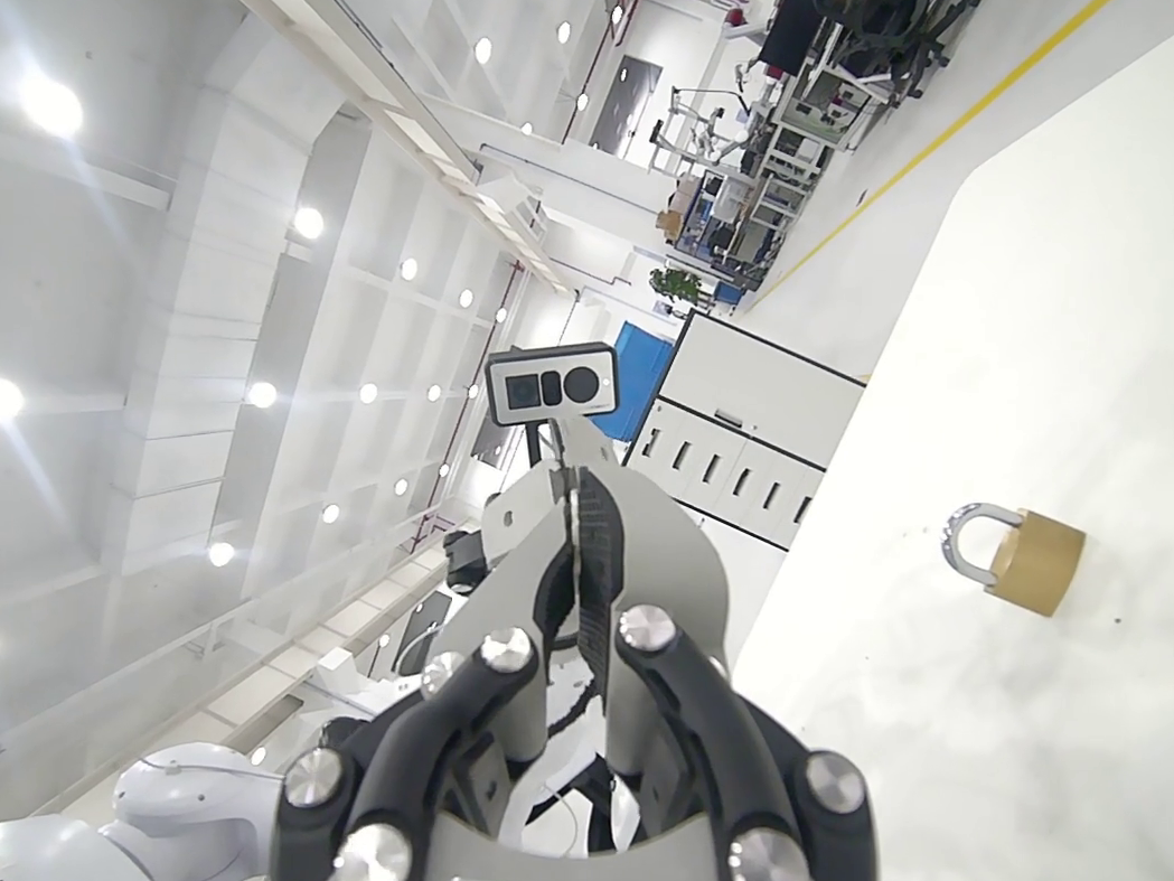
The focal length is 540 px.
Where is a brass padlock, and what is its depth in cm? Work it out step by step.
Position in the image: (1040, 552)
Endpoints: (993, 593), (1024, 511)
Apparent size = sqrt((1024 - 993)**2 + (593 - 511)**2) = 88 px
True size ~ 4.3 cm
Distance = focal length * true size / apparent size = 540 * 4.3 / 88 = 26.4 cm
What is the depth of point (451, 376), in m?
6.366
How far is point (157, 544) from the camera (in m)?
3.526
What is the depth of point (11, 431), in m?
2.538
